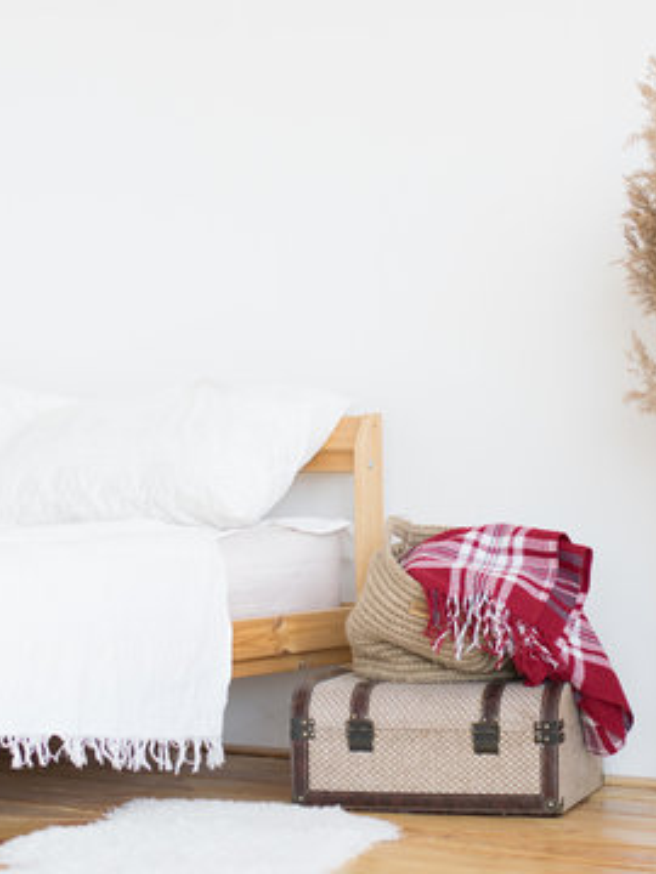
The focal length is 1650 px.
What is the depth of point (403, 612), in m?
2.904
